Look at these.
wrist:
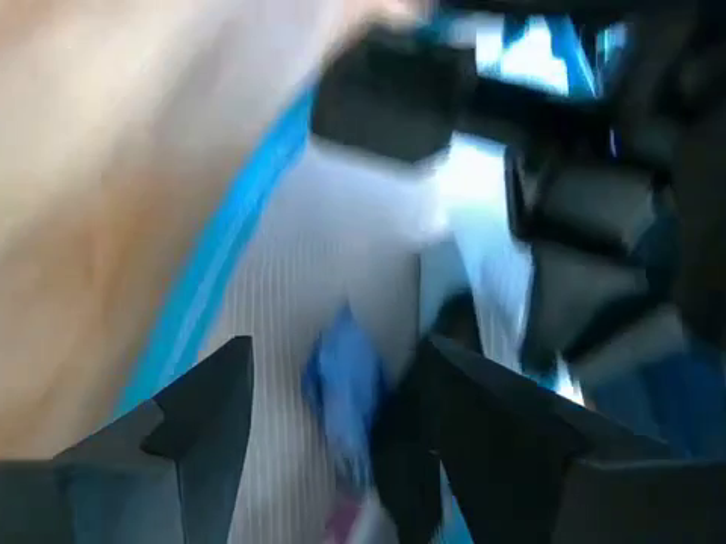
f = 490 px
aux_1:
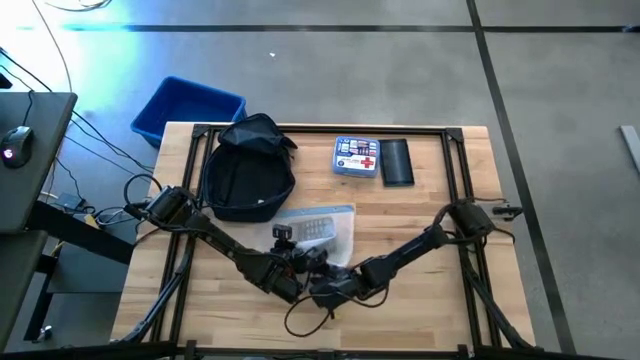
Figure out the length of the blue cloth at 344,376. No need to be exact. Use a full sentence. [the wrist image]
The estimated length of the blue cloth at 344,376 is 5 centimetres.
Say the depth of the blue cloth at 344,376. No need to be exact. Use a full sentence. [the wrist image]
From the lens, the blue cloth at 344,376 is about 16 centimetres away.
